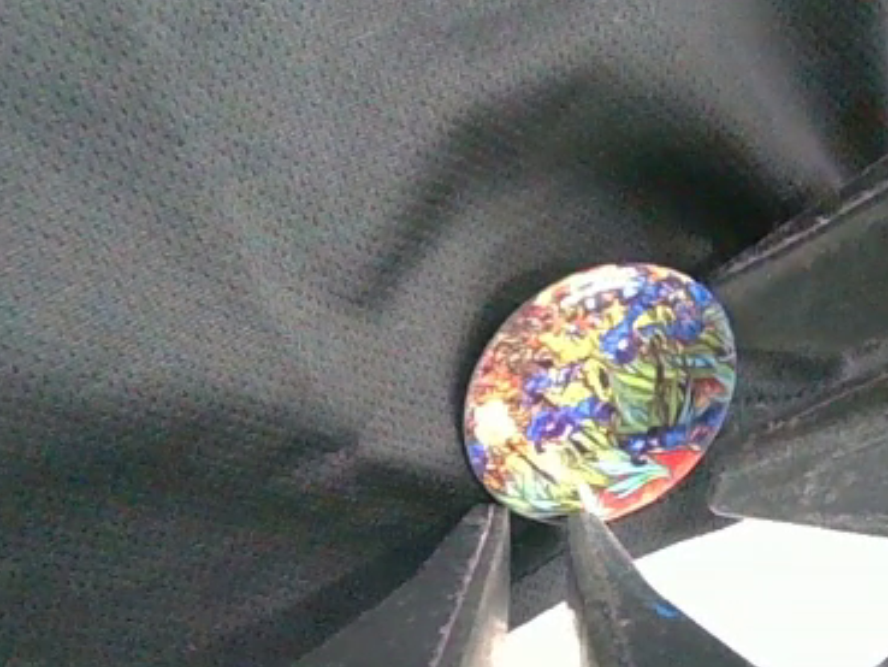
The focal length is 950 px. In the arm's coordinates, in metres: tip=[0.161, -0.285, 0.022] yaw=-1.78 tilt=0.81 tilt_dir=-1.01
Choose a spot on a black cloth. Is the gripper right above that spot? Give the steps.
Black cloth: pixel (200, 136)
Going straight down, the gripper lands at: (533, 530)
Error right in the image: about -0.043 m
Error up in the image: about 0.061 m
Image right, in the arm's axes = (cos(yaw), sin(yaw)) = (cos(-1.78), sin(-1.78)) = (-0.208, -0.978)
Image up, in the arm's axes = (-sin(yaw), cos(yaw)) = (0.978, -0.208)
Move = error right * image right + error up * image up = -0.043 * (-0.208, -0.978) + 0.061 * (0.978, -0.208) = (0.069, 0.029) m
New position = tip + move = (0.161, -0.285) + (0.069, 0.029) = (0.230, -0.256) m
Length of the move = sqrt(0.069^2 + 0.029^2) = 0.075 m
Lined up (within 0.02 m)? 0.075 >= 0.02, so no
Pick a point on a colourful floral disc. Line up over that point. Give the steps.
Colourful floral disc: pixel (600, 388)
Going straight down, the gripper lands at: (533, 530)
Error right in the image: about 0.006 m
Error up in the image: about 0.025 m
Image right, in the arm's axes = (cos(yaw), sin(yaw)) = (cos(-1.78), sin(-1.78)) = (-0.208, -0.978)
Image up, in the arm's axes = (-sin(yaw), cos(yaw)) = (0.978, -0.208)
Move = error right * image right + error up * image up = 0.006 * (-0.208, -0.978) + 0.025 * (0.978, -0.208) = (0.023, -0.011) m
New position = tip + move = (0.161, -0.285) + (0.023, -0.011) = (0.184, -0.296) m
Length of the move = sqrt(0.023^2 + (-0.011)^2) = 0.025 m
Already lined up (within 0.02 m)? 0.025 >= 0.02, so no
